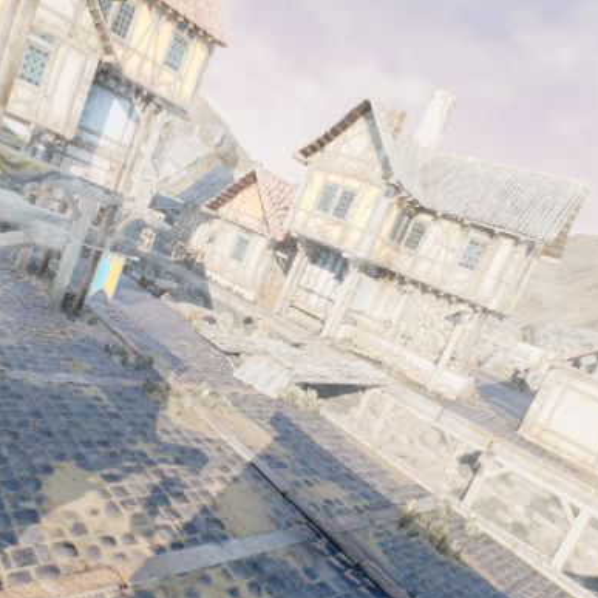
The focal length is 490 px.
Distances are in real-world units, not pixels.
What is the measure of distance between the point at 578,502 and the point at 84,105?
2122 cm

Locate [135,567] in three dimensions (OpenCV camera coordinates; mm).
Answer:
(-1647, 2685, 4760)

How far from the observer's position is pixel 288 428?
1032cm

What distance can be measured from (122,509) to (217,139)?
2138 inches

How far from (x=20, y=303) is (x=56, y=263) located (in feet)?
17.8

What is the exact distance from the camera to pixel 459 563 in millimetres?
8183

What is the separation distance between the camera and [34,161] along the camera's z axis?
9.49m

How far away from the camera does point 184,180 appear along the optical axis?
2063 inches

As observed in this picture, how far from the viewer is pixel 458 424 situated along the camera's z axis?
59.2 ft

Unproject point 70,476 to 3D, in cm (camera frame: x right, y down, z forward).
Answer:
(-275, 214, 559)

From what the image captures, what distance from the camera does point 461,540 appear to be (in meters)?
9.02

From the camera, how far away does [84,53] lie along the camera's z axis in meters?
16.1

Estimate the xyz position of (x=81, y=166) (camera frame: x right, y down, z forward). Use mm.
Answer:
(-8689, -5303, 18514)

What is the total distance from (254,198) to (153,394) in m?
18.0

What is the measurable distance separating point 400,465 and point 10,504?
8123 mm

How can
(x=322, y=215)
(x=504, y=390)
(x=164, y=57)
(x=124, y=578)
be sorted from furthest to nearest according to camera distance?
(x=504, y=390), (x=322, y=215), (x=164, y=57), (x=124, y=578)

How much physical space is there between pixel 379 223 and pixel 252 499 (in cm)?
1515

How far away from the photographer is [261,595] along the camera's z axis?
17.4 feet

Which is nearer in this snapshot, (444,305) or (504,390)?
(444,305)

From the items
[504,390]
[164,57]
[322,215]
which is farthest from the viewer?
[504,390]

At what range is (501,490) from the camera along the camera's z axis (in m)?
17.3

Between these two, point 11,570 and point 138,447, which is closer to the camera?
point 11,570
